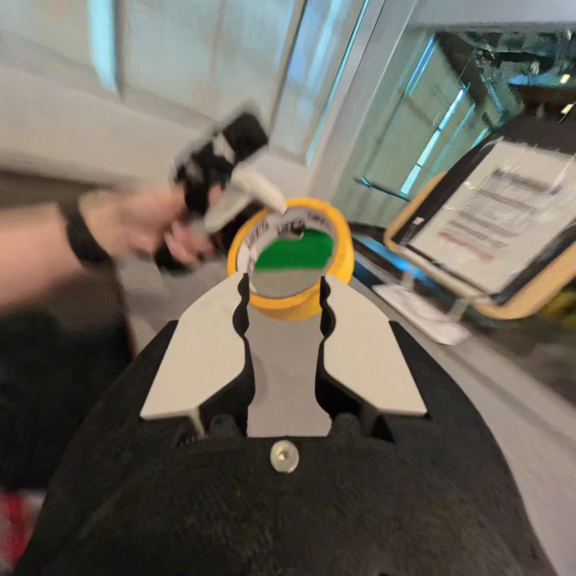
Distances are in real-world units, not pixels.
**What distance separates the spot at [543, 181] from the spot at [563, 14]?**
about 2.84 m

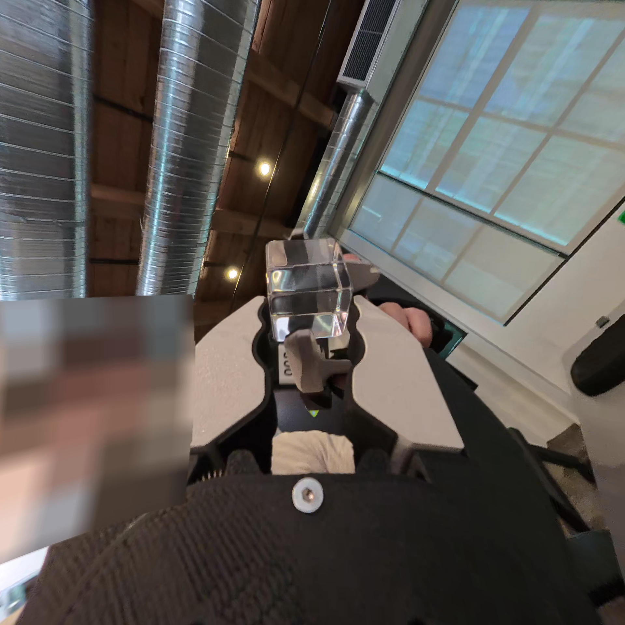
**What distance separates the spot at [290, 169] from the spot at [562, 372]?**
about 3.29 m

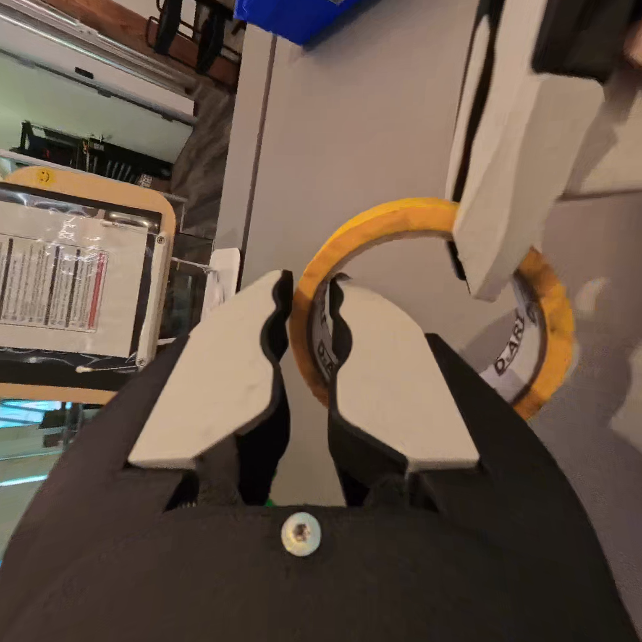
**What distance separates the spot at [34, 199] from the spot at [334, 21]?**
about 0.48 m

